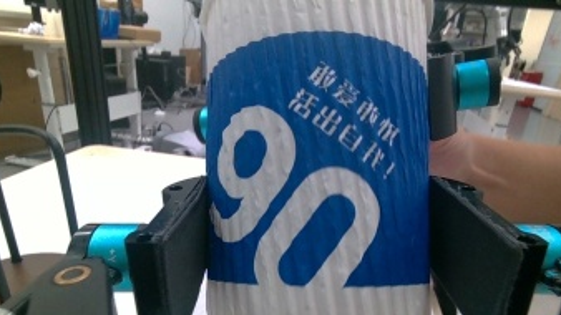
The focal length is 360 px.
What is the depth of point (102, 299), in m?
0.062
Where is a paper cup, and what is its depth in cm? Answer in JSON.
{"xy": [317, 272], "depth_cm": 7.8}
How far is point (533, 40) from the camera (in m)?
4.315
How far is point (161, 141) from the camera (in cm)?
209.1
